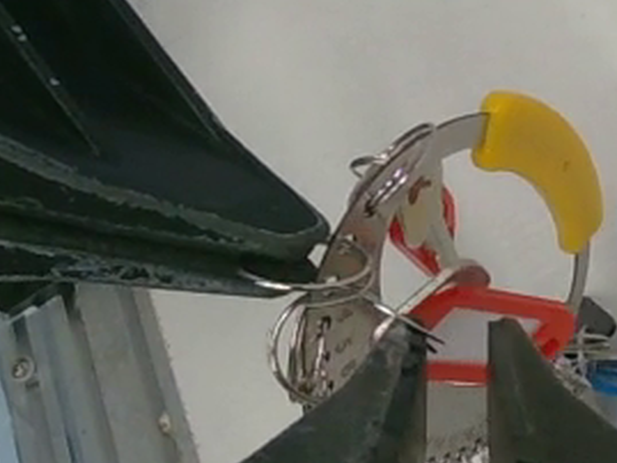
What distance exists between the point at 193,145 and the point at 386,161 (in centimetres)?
3.4

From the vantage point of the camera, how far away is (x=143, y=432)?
1.382ft

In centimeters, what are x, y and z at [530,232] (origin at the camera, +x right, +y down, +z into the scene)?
(9.1, 0.0, 35.6)

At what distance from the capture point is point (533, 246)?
13.92 inches

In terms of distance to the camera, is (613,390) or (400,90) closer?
(613,390)

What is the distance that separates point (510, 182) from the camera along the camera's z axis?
36.8 centimetres

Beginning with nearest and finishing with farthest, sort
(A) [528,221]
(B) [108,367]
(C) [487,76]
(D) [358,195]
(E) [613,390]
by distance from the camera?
(D) [358,195]
(E) [613,390]
(A) [528,221]
(C) [487,76]
(B) [108,367]

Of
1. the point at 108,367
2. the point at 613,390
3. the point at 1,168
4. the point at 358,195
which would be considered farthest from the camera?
the point at 108,367

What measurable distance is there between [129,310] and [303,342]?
297 millimetres

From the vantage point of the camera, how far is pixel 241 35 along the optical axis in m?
0.473

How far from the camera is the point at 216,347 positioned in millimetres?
413

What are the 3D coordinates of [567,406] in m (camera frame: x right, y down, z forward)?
(0.030, 0.020, 0.099)

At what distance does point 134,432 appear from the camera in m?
0.423

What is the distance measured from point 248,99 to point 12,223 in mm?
314

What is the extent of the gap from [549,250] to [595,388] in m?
0.059

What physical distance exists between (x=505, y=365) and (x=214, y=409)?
0.982 ft

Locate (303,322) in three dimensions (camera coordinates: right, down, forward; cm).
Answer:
(0.0, 1.6, 16.4)

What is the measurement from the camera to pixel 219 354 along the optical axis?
41.1 centimetres

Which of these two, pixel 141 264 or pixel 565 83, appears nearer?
pixel 141 264

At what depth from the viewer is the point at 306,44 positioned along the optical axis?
450 millimetres

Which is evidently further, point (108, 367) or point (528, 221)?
point (108, 367)

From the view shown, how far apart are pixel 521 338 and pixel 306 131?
0.311m

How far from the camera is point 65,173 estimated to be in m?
0.143
